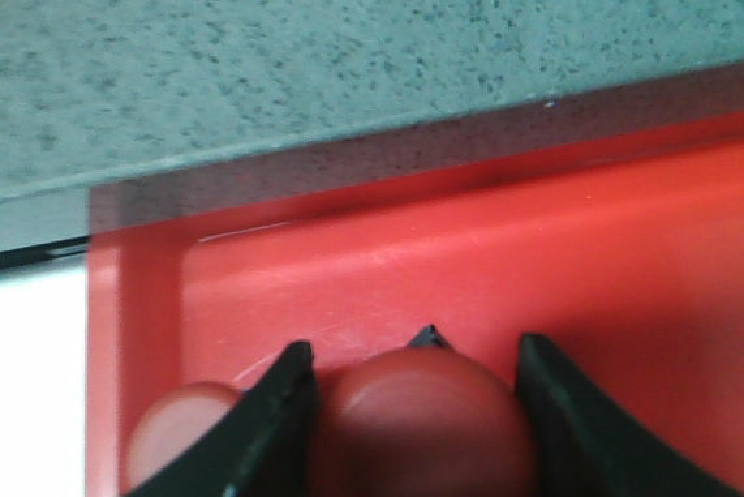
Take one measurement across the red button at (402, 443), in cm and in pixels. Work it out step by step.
True size ≈ 3.2 cm
Edges: (313, 443), (530, 443)
Size in pixels = 530 - 313 = 217 px
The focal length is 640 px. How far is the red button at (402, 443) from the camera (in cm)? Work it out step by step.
Distance = focal length * true size / size in pixels = 640 * 3.2 / 217 = 9.4 cm
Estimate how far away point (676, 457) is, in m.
0.08
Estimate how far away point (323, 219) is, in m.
0.26
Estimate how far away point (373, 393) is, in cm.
9.6
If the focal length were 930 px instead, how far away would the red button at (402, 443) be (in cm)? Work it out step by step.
Distance = focal length * true size / size in pixels = 930 * 3.2 / 217 = 13.7 cm
